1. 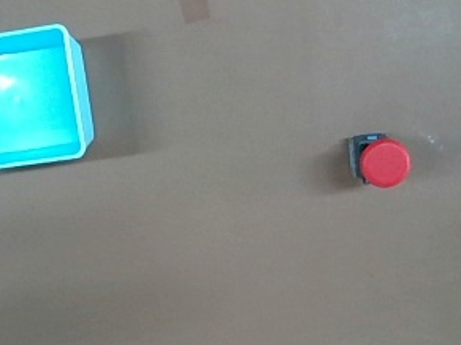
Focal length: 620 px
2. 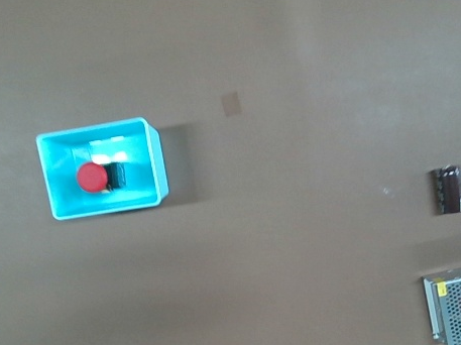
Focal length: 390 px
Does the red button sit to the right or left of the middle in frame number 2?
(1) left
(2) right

1

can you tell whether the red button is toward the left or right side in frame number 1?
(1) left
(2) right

2

